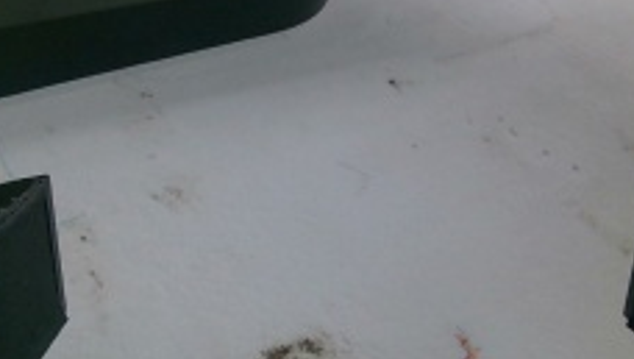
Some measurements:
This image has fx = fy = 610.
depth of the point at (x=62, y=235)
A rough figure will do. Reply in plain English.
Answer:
The camera is 18 centimeters from the point at (x=62, y=235).
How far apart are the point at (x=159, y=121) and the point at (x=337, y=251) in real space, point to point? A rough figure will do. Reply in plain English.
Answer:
Around 9 centimeters.
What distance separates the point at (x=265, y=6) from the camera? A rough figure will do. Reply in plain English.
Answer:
Its depth is about 28 centimeters.
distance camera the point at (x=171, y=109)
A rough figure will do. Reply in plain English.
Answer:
It's roughly 24 centimeters from the lens.
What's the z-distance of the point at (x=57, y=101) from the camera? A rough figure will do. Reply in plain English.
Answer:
About 23 centimeters.
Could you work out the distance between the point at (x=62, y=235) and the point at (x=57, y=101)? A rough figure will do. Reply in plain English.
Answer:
It comes to 7 centimeters.
